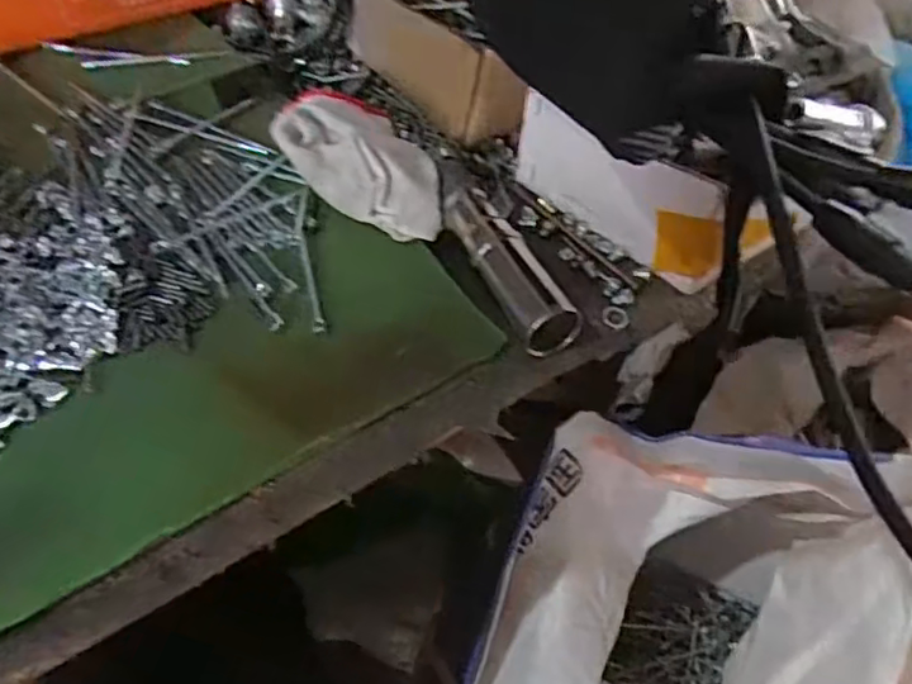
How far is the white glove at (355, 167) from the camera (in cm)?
37.4
